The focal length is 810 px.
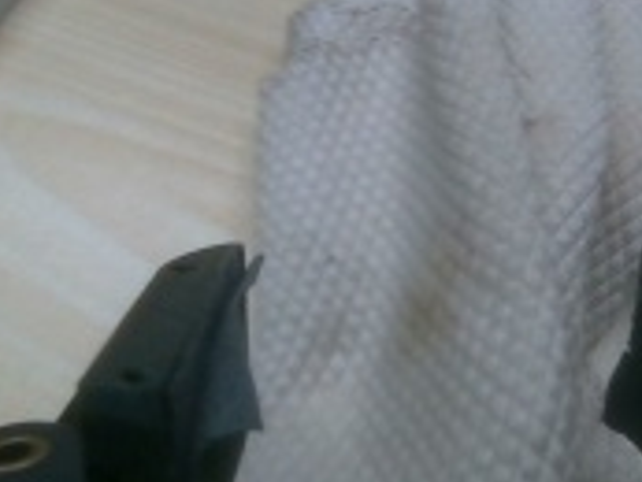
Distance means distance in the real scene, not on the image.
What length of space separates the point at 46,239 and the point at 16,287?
0.011 meters

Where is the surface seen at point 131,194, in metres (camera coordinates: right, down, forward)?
(-0.036, -0.009, 0.158)

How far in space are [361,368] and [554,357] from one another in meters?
0.024

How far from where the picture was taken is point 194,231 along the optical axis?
15.3 centimetres

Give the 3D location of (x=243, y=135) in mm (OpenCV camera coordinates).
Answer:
(-15, -21, 161)

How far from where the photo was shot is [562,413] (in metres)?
0.085

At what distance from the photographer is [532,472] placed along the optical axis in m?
0.083

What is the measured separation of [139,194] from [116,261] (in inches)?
0.56

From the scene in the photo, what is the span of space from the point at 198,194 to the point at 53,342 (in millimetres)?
38

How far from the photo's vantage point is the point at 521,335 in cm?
9.0

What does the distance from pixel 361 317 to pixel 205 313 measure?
0.029m

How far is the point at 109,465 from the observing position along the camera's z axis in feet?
0.226

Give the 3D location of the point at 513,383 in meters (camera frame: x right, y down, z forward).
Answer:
(0.021, 0.016, 0.088)

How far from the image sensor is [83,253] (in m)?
0.153

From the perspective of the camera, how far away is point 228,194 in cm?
15.6

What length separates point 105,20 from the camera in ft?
0.582

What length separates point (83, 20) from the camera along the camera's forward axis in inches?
7.00
